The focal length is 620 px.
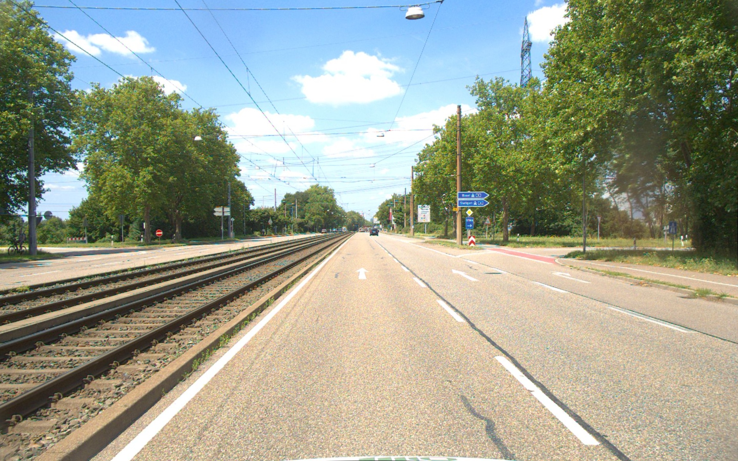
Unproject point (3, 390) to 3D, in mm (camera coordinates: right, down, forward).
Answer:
(-3711, 1561, 6193)

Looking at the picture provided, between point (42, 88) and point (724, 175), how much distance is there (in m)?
43.2

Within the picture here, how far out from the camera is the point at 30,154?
4428 centimetres

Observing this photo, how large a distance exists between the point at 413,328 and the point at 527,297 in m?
5.39

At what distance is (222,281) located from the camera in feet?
61.2

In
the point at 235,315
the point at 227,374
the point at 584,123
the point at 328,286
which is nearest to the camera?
the point at 227,374

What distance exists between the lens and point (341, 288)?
15688mm

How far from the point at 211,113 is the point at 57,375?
245ft

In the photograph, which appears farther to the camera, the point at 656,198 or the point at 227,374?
the point at 656,198

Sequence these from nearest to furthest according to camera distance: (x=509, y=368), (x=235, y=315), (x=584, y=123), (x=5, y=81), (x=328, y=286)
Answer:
(x=509, y=368)
(x=235, y=315)
(x=328, y=286)
(x=584, y=123)
(x=5, y=81)

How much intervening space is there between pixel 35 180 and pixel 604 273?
1566 inches

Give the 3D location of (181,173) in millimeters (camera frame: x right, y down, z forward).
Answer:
(-21351, -5571, 68454)

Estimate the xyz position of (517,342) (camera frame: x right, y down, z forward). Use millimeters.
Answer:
(1953, 1513, 8519)

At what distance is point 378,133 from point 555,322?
37.2 meters

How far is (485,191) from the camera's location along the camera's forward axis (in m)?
50.0

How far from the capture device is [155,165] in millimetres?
63291

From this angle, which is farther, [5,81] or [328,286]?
[5,81]

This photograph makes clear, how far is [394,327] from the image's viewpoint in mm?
9502

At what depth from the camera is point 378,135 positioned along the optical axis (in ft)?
153

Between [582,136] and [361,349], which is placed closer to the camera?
[361,349]

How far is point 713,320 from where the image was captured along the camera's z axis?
10871mm

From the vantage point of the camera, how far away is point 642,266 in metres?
24.0

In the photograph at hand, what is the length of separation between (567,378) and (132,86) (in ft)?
221
